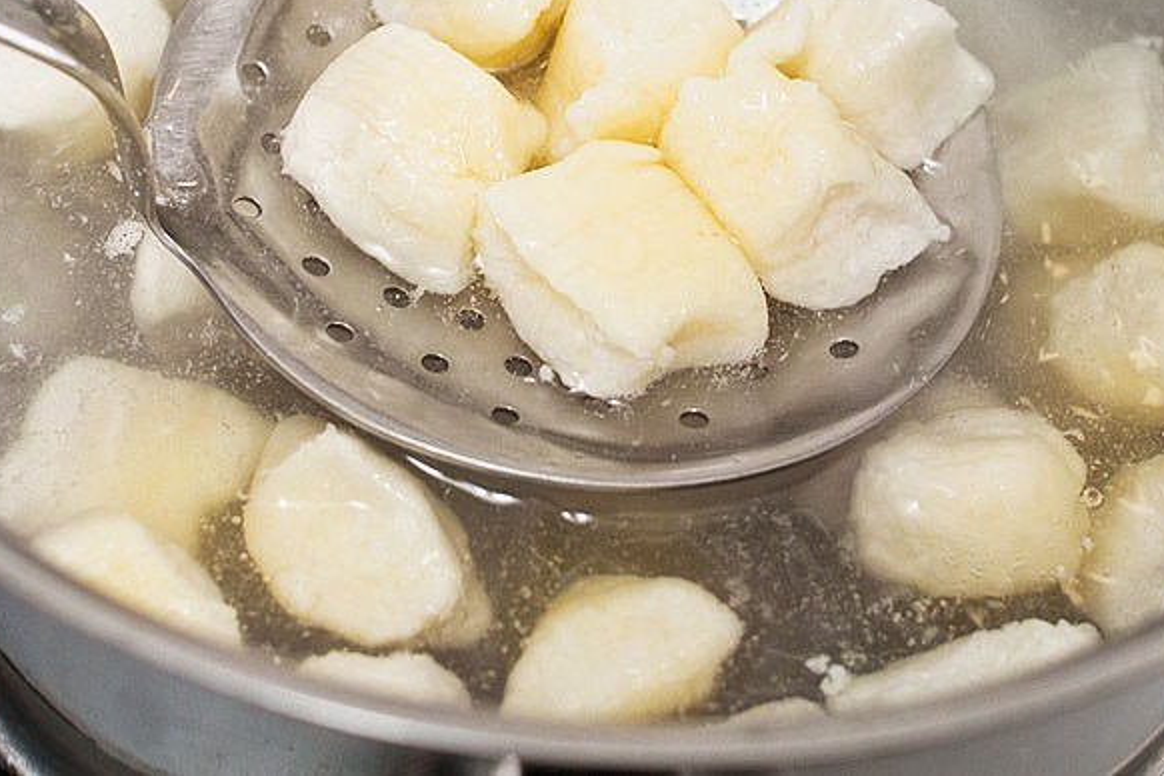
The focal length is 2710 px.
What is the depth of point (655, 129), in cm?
38.4
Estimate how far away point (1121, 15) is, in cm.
41.7
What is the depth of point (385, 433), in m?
0.357
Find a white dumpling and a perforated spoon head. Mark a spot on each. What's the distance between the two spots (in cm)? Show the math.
White dumpling: at (125, 451), depth ~ 35.4 cm
Perforated spoon head: at (467, 337), depth ~ 36.9 cm
Offset in the image plane ~ 4.7 cm
Depth offset = 36.9 - 35.4 = 1.5 cm
Straight-line distance = sqrt(offset in the image plane**2 + depth offset**2) = sqrt(4.7**2 + 1.5**2) = 4.9 cm
